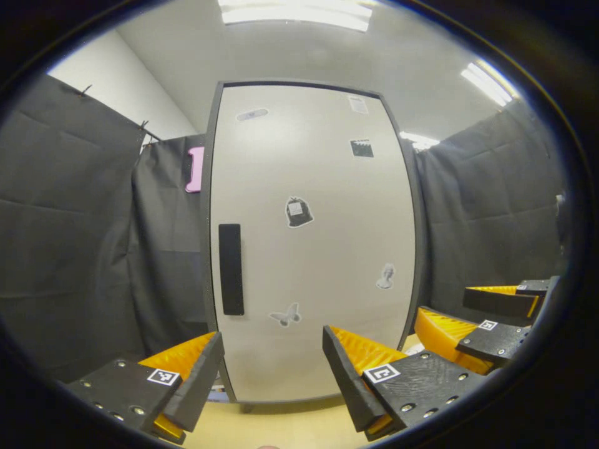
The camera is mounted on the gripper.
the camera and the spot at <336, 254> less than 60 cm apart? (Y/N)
Y.
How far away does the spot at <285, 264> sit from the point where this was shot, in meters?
0.295 m, roughly.
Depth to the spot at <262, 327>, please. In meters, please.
I'd say 0.280 m.
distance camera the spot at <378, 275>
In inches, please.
Close to 12.5 in.
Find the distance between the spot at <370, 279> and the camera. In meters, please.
Depth: 0.315 m.
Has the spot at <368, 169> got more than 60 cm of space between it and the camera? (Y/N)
N.
